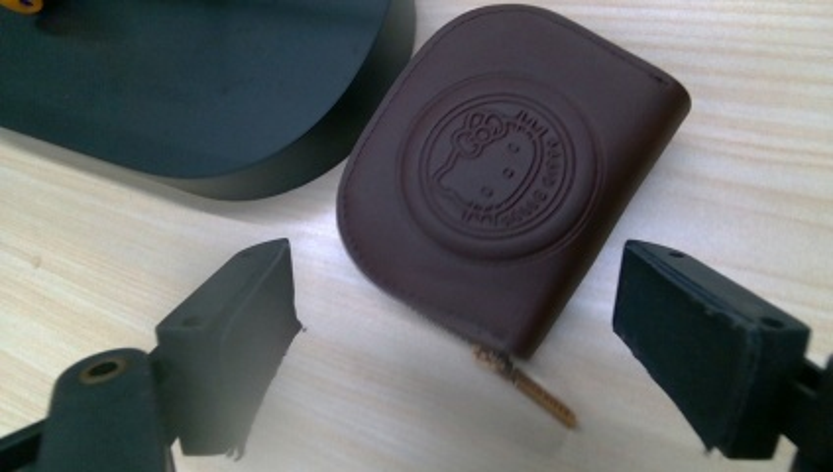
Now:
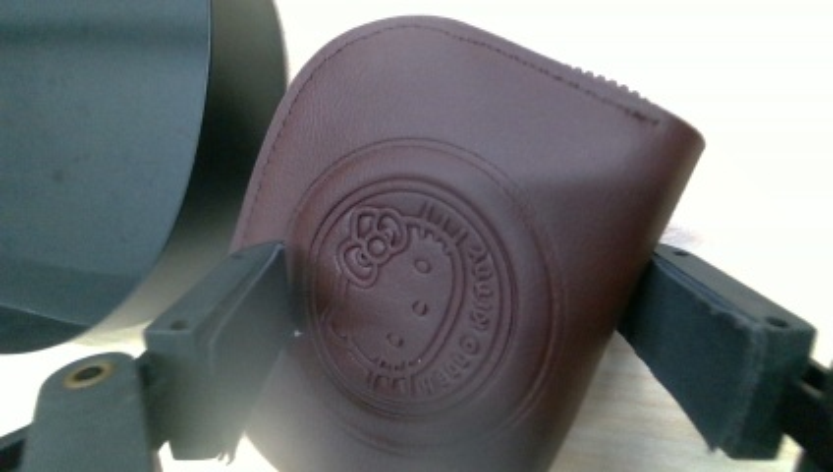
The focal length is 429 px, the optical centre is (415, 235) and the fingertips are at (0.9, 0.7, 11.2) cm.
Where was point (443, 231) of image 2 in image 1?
[531, 128]
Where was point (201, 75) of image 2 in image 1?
[368, 39]
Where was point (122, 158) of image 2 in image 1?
[281, 84]
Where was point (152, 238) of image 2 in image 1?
[286, 137]
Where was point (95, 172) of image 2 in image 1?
[255, 90]
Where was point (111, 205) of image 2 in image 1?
[262, 113]
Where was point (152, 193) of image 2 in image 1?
[297, 109]
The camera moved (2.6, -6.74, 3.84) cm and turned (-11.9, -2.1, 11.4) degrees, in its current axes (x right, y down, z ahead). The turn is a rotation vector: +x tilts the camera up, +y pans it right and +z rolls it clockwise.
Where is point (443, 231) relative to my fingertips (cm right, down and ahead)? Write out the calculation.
In image 1: (531, 128)
Lens distortion: small
Without the rotation = (531, 128) rotated by (11.9, 2.1, -11.4) degrees = (523, 0)
Parallax in y = 0 - 231 = -231 px
Pixels from centre = 0 - 235 = -235 px
Depth = (focal length · move down - pixels from centre · move ahead) / parallax = (429 · (-6.74) - (-235) · 3.84) / (-231) = (-2891.46 - (-902.4)) / (-231) = -1989.06 / (-231) = 8.6 cm
Right of the camera = (x - centre x) · depth / focal length = (443 - 415) · 8.6 / 429 = 0.6 cm
Down from the camera = (y - centre y) · depth / focal length = (231 - 235) · 8.6 / 429 = -0.1 cm
Offset = (right, down, depth) - fingertips = (0.6, -0.1, 8.6) - (0.9, 0.7, 11.2) = (-0.3, -0.8, -2.6) cm
If I closed now, would that point be between the fingertips? maybe
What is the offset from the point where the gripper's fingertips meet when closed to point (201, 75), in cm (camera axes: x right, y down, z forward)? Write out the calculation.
In image 1: (368, 39)
Lens distortion: small
Without the rotation = (368, 39) rotated by (11.9, 2.1, -11.4) degrees = (327, -66)
Parallax in y = -66 - 75 = -141 px
Pixels from centre = -66 - 235 = -301 px
Depth = (focal length · move down - pixels from centre · move ahead) / parallax = (429 · (-6.74) - (-301) · 3.84) / (-141) = (-2891.46 - (-1155.84)) / (-141) = -1735.62 / (-141) = 12.3 cm
Right of the camera = (x - centre x) · depth / focal length = (201 - 415) · 12.3 / 429 = -6.1 cm
Down from the camera = (y - centre y) · depth / focal length = (75 - 235) · 12.3 / 429 = -4.6 cm
Offset = (right, down, depth) - fingertips = (-6.1, -4.6, 12.3) - (0.9, 0.7, 11.2) = (-7.0, -5.3, 1.1) cm
If I closed now, would that point be between the fingertips? no
